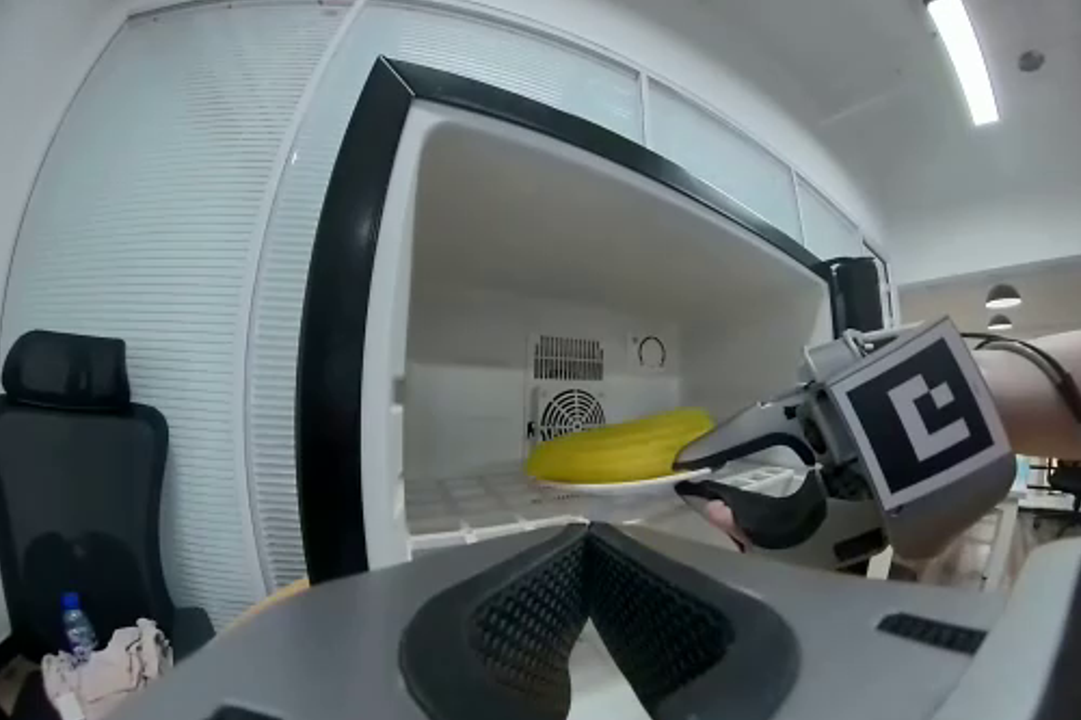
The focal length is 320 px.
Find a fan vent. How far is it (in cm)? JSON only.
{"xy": [571, 411], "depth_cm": 34.7}
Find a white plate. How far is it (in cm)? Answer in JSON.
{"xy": [628, 489], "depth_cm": 19.9}
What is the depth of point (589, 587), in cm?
9.8
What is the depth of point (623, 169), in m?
0.148
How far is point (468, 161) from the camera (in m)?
0.123
